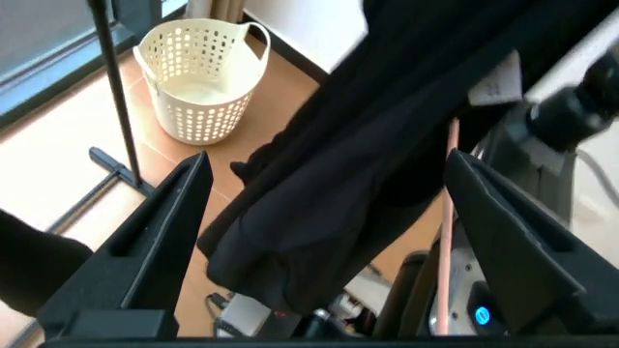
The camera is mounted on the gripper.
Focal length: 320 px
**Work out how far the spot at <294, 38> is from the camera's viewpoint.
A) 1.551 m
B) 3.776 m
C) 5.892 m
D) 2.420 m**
A) 1.551 m

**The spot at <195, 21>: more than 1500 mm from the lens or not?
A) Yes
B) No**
B) No

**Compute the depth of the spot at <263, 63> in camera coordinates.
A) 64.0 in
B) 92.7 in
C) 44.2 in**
C) 44.2 in

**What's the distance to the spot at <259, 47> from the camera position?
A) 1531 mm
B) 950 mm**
A) 1531 mm

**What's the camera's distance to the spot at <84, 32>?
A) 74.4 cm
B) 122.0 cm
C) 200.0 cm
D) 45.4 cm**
B) 122.0 cm

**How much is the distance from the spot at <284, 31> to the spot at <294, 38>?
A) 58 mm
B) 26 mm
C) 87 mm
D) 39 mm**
A) 58 mm

